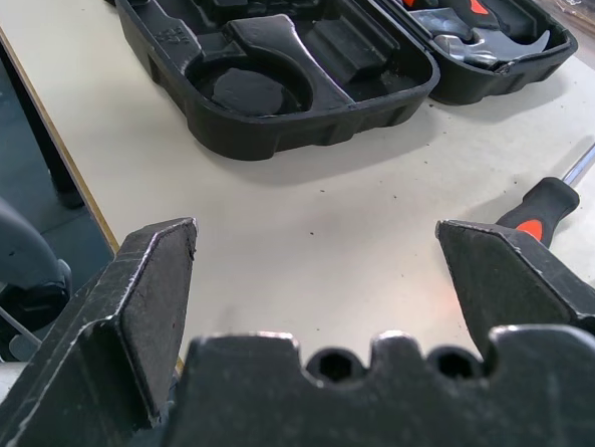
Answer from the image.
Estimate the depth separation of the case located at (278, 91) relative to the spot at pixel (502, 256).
0.128 meters

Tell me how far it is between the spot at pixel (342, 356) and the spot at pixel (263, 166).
0.140 meters

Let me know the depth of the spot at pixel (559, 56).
0.284 meters

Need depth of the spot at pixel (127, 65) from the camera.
0.208 meters

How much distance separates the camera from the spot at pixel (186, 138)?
0.188 meters

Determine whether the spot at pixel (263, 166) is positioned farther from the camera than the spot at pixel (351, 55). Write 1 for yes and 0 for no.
0

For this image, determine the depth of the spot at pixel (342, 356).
0.060 meters

